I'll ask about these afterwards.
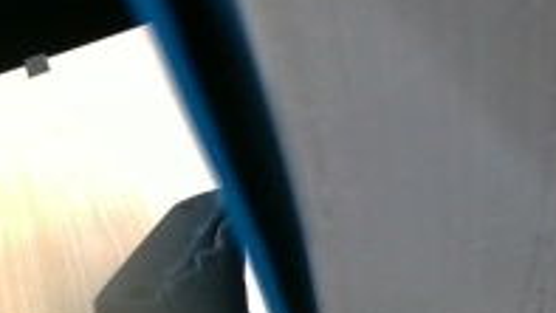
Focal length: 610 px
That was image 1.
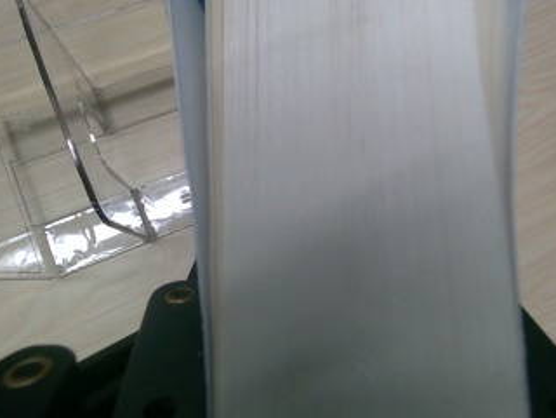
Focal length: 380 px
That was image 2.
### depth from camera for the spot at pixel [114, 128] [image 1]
Around 513 mm.

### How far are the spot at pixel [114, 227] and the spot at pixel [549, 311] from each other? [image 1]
Around 376 mm.

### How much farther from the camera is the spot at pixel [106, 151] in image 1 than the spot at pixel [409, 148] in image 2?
427 mm.

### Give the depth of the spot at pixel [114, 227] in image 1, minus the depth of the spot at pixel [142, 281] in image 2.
100 mm.

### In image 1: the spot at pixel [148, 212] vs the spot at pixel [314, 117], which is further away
The spot at pixel [148, 212].

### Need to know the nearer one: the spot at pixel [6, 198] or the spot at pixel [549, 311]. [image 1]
The spot at pixel [549, 311].

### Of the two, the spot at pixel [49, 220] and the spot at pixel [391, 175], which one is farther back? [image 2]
The spot at pixel [49, 220].

